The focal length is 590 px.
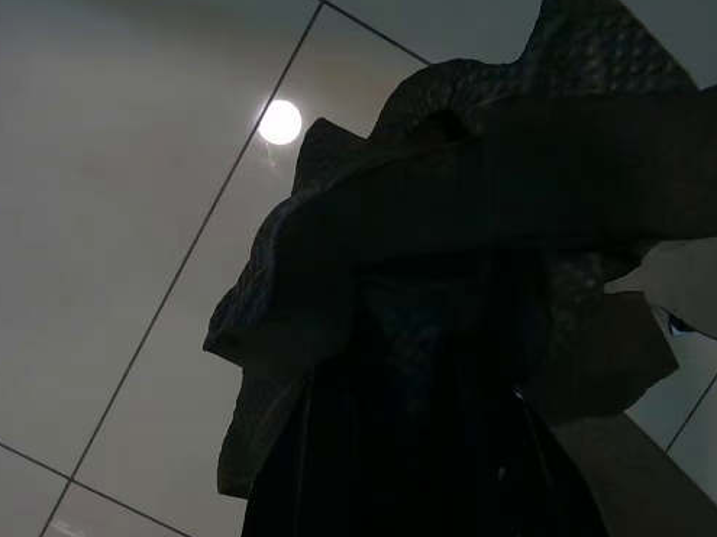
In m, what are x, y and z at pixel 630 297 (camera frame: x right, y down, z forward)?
(0.051, 0.005, 0.110)

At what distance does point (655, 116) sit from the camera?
0.074m

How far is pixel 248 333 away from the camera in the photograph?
0.310 feet

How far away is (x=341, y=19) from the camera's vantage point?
0.601 meters

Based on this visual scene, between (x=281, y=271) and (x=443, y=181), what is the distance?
26mm

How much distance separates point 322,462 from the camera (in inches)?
3.00

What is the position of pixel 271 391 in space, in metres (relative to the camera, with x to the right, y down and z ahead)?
(-0.016, 0.023, 0.112)

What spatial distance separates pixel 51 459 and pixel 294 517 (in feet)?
2.283

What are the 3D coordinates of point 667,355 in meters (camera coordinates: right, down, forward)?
(0.062, 0.018, 0.119)

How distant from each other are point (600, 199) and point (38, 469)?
73.6 centimetres

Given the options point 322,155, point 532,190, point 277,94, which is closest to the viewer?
point 532,190

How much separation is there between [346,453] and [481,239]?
0.108 ft

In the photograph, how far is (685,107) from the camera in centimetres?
7.4

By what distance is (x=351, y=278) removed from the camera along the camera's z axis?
8.6cm

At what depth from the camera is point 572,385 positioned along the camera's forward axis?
0.101m

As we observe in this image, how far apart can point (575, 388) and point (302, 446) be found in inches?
1.98

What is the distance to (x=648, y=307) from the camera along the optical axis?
11.3 cm

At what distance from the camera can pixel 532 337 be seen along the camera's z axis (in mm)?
89

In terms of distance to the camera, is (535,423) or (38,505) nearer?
(535,423)

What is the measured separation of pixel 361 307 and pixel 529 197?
2.9 cm

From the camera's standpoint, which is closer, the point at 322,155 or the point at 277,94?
the point at 322,155

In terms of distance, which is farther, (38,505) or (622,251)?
(38,505)

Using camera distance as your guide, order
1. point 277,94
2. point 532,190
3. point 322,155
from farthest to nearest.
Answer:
point 277,94 → point 322,155 → point 532,190
